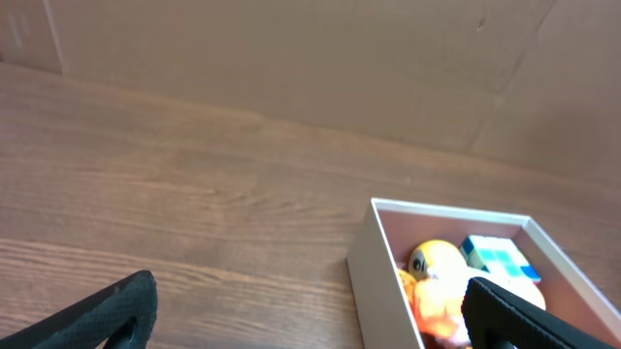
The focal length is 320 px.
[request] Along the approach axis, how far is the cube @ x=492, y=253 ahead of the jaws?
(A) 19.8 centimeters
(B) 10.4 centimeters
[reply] (A)
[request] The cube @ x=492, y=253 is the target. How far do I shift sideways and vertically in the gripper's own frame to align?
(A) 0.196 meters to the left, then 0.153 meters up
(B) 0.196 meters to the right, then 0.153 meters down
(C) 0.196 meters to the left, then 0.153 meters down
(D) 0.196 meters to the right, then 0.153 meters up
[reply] (B)
